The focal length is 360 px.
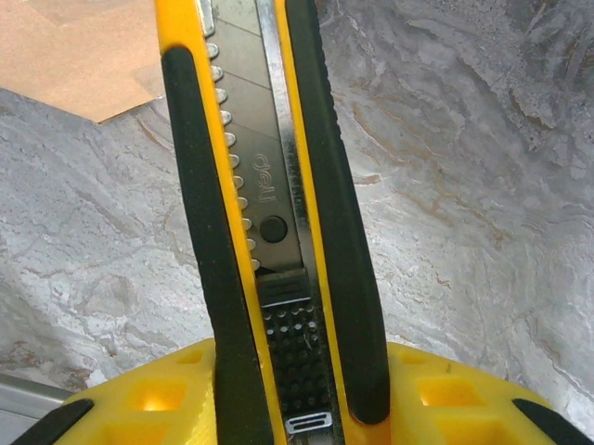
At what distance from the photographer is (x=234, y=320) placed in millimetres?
72

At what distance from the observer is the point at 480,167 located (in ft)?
0.790

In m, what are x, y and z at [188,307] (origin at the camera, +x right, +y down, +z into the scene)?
(-0.073, 0.056, 0.241)

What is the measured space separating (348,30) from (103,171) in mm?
178

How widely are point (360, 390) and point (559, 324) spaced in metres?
0.258

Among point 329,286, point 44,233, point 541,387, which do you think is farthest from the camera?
point 541,387

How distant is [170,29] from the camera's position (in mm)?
69

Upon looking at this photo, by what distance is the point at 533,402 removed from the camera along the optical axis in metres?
0.062

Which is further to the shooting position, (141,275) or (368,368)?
(141,275)

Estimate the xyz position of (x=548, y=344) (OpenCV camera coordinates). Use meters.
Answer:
(0.181, 0.088, 0.260)

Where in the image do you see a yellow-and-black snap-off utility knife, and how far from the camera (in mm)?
(269, 185), 74 mm

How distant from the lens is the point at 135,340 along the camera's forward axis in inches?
9.50

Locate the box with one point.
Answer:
[65, 56]

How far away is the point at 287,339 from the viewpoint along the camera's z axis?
0.076 m

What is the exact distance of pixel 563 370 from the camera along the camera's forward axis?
10.34 inches

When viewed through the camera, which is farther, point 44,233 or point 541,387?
point 541,387

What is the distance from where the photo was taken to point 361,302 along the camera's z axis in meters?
0.072

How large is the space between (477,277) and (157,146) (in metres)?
0.231

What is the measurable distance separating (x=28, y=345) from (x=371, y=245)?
0.779 feet
